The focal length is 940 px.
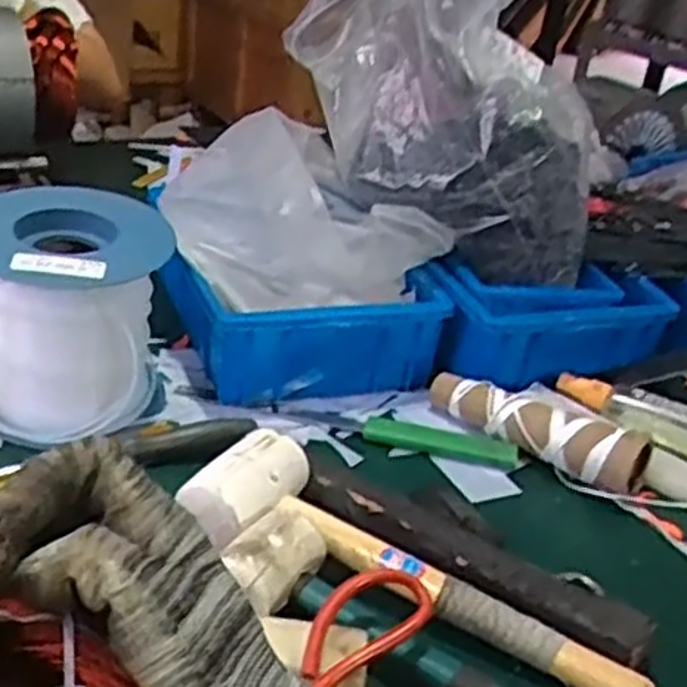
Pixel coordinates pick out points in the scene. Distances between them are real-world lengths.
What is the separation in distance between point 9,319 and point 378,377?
30.3 centimetres

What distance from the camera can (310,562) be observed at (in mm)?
551

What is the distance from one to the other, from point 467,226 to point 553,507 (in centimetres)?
24.2

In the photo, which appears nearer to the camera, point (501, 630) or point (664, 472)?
point (501, 630)

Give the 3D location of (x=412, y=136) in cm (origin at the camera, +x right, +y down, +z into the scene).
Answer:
(5.6, -16.9, 78.7)

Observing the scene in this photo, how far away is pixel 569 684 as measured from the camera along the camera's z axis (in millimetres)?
530

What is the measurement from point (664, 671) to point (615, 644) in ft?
0.111

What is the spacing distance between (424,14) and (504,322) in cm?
25.3

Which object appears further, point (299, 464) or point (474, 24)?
point (474, 24)

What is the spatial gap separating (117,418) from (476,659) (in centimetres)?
31.2

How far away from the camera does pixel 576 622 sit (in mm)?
554

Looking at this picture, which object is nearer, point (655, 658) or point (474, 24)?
point (655, 658)

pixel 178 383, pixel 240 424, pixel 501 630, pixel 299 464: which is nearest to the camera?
pixel 501 630

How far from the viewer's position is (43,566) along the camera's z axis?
0.281 metres

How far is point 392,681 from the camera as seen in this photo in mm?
514

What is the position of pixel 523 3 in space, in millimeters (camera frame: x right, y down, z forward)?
(507, -960, 2764)

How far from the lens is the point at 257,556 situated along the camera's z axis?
1.740 feet

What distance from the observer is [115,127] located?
9.167ft

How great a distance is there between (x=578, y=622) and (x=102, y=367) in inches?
14.02

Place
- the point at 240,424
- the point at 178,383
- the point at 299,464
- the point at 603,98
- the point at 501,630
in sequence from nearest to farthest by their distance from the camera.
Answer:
the point at 501,630
the point at 299,464
the point at 240,424
the point at 178,383
the point at 603,98

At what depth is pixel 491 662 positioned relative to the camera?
0.528 m

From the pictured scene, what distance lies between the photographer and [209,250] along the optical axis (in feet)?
2.486

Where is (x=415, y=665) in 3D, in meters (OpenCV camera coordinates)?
(0.039, 0.174, 0.507)
